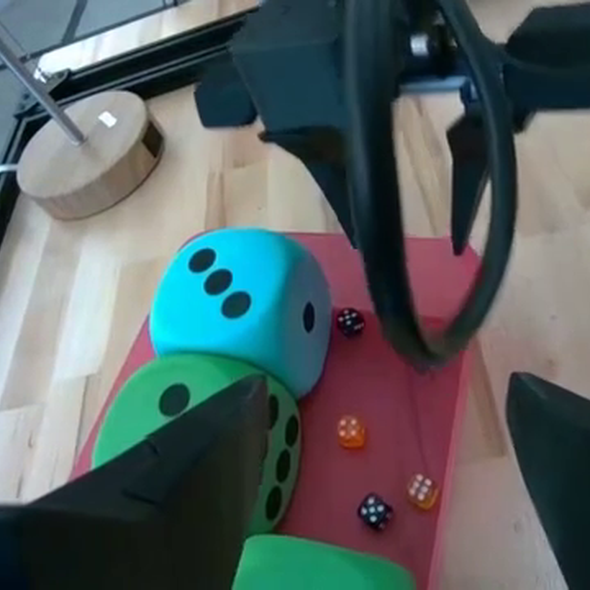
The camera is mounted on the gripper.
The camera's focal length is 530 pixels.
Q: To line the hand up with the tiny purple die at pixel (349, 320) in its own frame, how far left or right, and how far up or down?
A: To center the tiny purple die at pixel (349, 320) on the tool axis, the gripper moves 0.6 cm to the left and 7.1 cm down.
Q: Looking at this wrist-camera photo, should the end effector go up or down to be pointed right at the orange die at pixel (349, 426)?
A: Nudge it down.
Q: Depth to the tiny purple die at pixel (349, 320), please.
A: The camera is 33.5 cm from the tiny purple die at pixel (349, 320).
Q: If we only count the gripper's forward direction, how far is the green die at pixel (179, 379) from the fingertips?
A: 13.4 cm ahead.
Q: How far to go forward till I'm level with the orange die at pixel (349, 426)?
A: Approx. 16.1 cm.
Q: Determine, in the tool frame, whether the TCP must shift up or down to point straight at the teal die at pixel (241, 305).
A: To aim directly at the teal die at pixel (241, 305), the end effector must shift, in its own frame, down.
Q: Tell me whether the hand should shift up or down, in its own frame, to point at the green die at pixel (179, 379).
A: To aim directly at the green die at pixel (179, 379), the end effector must shift, in its own frame, down.
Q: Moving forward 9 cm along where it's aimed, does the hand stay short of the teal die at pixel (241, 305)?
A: yes
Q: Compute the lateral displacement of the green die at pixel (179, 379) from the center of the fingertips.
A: Something like 9.0 cm to the left.
